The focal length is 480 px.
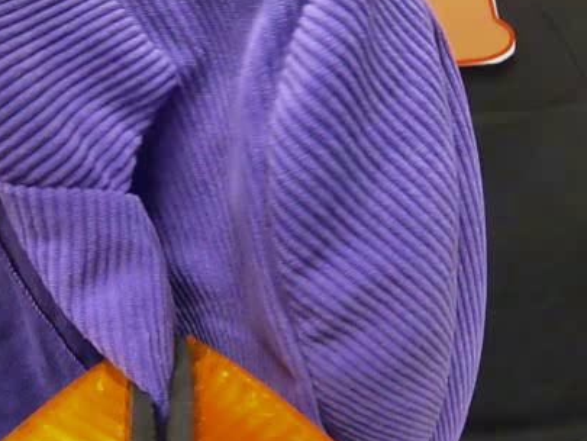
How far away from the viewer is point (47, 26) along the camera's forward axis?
0.094 meters

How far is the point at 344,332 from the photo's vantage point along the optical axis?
0.135m

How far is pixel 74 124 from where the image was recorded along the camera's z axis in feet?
0.346

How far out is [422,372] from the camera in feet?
0.491

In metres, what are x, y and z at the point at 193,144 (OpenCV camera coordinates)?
(-0.030, -0.026, 0.135)

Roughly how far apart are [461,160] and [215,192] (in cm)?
7.9

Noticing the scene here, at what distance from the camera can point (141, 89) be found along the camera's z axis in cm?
11.7

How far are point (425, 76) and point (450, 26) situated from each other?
470 mm

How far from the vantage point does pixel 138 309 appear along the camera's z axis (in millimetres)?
121

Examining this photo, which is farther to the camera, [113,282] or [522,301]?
[522,301]

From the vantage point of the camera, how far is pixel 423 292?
0.443 feet

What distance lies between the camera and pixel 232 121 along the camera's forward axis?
0.417ft

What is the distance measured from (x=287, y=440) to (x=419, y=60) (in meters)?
0.109

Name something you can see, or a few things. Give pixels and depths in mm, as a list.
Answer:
- jacket (235, 92): 123 mm

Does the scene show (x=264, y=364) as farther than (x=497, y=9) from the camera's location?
No

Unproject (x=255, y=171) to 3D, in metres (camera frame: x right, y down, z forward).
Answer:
(-0.010, -0.015, 0.124)

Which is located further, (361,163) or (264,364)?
(264,364)
